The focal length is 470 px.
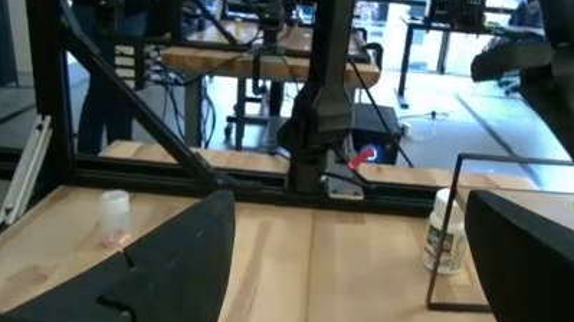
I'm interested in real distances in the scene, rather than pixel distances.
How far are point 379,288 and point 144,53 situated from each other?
147.2 cm

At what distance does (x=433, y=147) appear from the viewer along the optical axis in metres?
3.229

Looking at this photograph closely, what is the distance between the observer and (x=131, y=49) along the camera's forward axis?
5.710 feet

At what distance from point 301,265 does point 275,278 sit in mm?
40

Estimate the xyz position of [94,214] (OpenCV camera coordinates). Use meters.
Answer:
(-0.252, 0.070, 0.636)

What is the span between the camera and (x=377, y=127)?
211.8cm

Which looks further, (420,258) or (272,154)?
(272,154)

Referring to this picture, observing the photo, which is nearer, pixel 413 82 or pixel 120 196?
pixel 120 196

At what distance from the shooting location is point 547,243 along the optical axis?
0.244ft

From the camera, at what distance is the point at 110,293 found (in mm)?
65

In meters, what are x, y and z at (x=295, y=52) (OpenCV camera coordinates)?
(0.033, -0.393, 1.674)

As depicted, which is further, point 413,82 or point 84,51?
point 413,82

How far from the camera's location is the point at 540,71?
31.1 cm

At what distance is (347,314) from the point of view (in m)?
0.484

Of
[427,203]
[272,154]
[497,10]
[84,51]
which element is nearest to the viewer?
[84,51]

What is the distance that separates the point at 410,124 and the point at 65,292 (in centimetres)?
372.3

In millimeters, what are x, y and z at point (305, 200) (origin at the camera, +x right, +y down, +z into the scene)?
(28, 57, 685)

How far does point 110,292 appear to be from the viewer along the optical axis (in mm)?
65

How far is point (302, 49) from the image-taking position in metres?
1.684

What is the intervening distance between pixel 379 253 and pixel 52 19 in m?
0.512

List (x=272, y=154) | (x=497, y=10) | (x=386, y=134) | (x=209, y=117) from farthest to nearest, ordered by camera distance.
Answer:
(x=497, y=10) → (x=386, y=134) → (x=209, y=117) → (x=272, y=154)

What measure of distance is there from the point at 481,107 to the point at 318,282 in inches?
162.55

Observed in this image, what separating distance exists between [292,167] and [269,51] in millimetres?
1061
